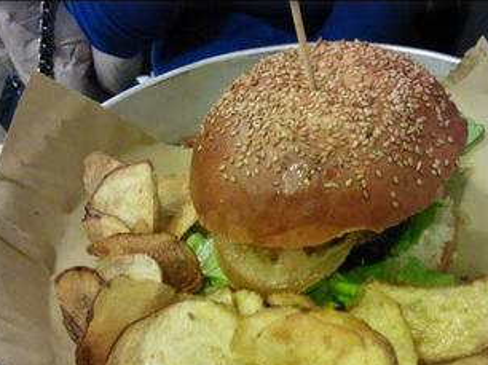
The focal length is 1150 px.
Please report the distance between the lens and the wooden skewer at (x=302, y=42). In cm, please. Round it. Leave out the unit.
Answer:
43
How wide should I open the fingers to get around the hamburger at (x=326, y=172)? In cm, please. Round it. Leave out the unit.
Answer:
12
Which of the crumpled paper liner at (x=55, y=236) and the hamburger at (x=326, y=172) is at the greater distance from the camera?
Answer:
crumpled paper liner
